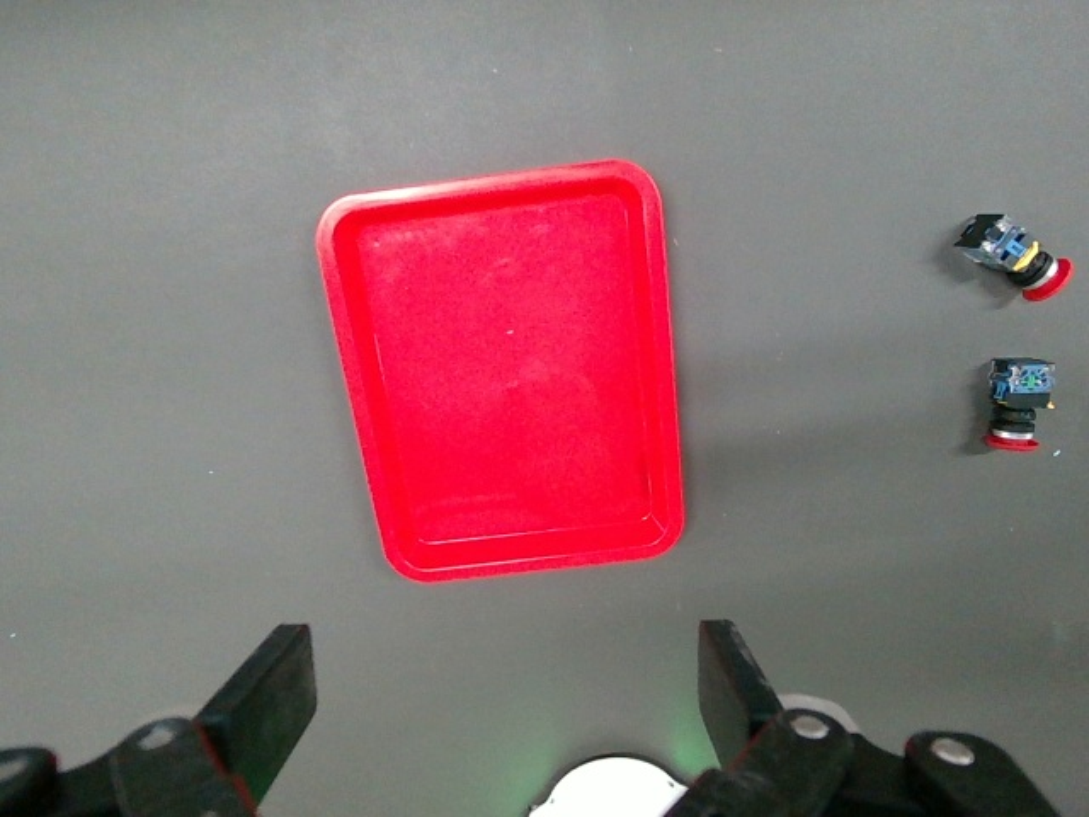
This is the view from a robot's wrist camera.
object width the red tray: 27 cm
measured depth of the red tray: 54 cm
